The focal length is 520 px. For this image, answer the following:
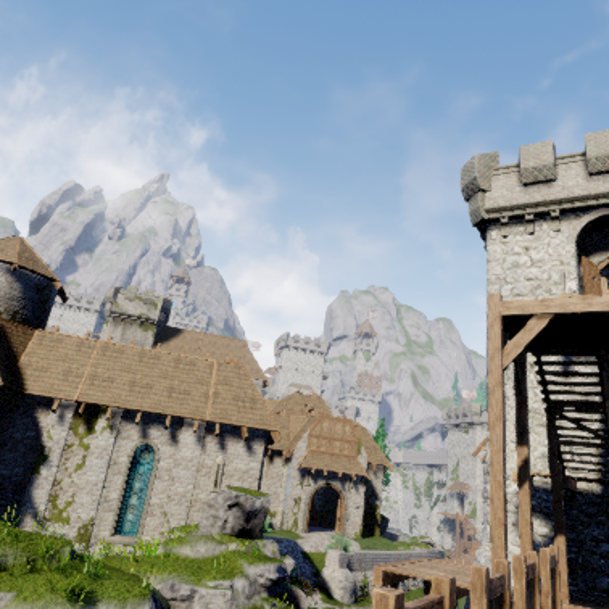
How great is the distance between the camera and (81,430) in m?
24.2

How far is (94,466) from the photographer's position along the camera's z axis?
2380 centimetres

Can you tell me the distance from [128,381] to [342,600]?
18.7m

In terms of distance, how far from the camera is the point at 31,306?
2634 cm

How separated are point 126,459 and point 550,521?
17.6 m

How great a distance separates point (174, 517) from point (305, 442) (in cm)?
2140

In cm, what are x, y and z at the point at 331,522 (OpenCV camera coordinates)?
(255, 2041, 5103)

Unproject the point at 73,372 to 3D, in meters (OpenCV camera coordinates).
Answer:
(-10.95, 3.12, 24.99)

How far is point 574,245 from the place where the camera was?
20552mm

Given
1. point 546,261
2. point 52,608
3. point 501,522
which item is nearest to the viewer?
point 501,522

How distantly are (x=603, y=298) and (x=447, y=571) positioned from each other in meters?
13.0

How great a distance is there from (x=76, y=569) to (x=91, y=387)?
9617 mm

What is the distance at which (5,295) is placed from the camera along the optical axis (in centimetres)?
2536

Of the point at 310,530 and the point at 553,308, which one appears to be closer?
the point at 553,308

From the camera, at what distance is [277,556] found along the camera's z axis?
22.7m

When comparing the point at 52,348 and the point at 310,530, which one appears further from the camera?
the point at 310,530

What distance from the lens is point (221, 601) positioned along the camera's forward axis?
720 inches

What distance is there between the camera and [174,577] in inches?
708

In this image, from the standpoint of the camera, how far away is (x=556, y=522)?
1404cm

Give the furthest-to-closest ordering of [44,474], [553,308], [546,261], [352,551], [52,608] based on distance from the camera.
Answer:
[352,551]
[44,474]
[546,261]
[52,608]
[553,308]

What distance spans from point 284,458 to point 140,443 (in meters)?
23.1

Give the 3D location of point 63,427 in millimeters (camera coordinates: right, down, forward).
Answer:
(-10786, 5394, 23865)

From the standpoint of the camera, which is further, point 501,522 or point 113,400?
point 113,400
